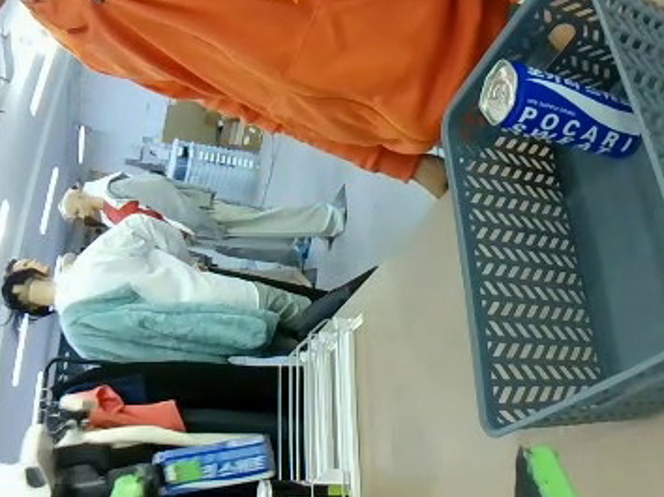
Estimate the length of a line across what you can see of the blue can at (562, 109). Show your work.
Real size: about 5.1 cm
Opposite edges: (552, 142), (572, 81)
Apparent size = sqrt((572 - 552)^2 + (142 - 81)^2) = 64 px
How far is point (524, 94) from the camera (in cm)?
48.6
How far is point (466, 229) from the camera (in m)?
0.54
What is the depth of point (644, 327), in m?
0.50
